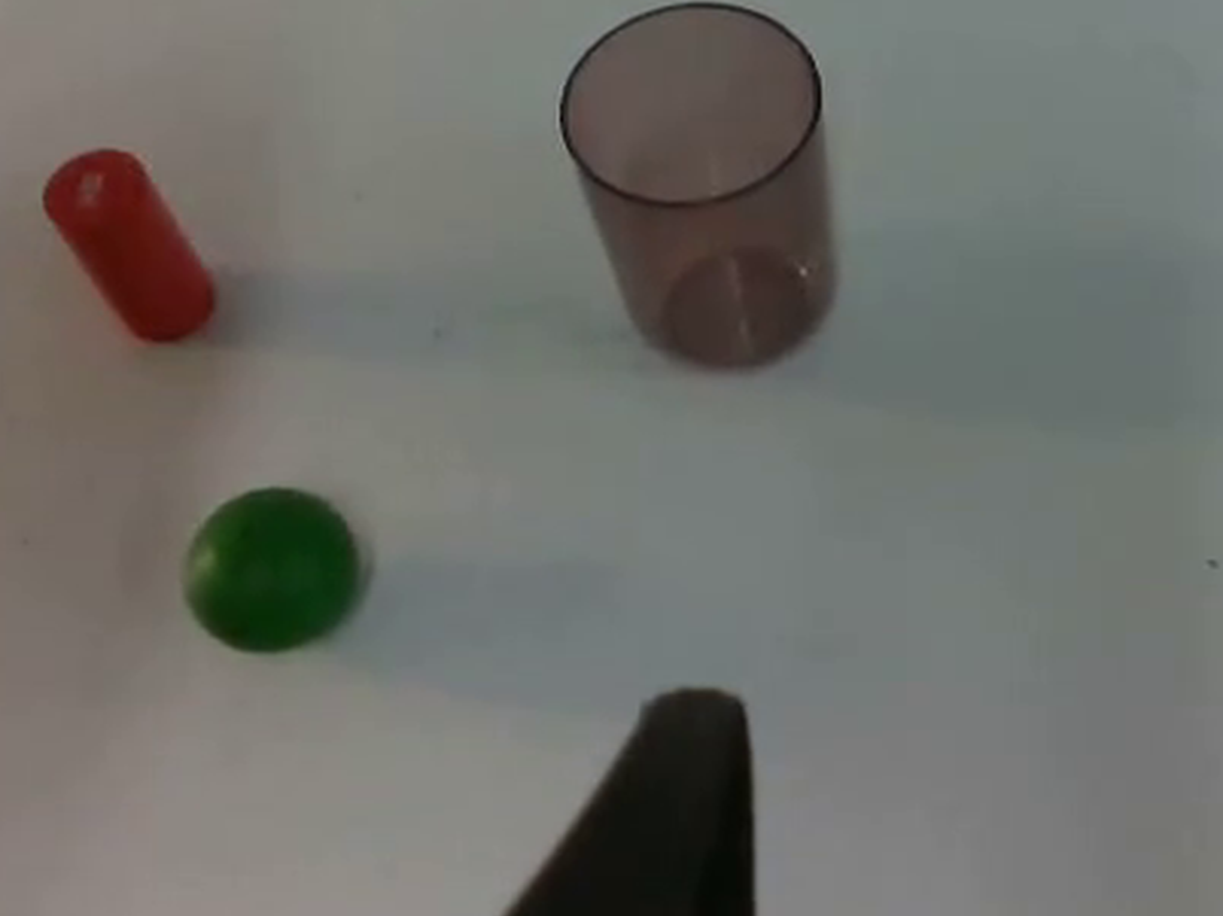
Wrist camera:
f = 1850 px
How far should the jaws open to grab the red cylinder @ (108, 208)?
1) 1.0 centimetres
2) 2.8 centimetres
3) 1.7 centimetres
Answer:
2)
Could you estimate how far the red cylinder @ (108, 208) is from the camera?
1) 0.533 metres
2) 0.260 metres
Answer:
1)
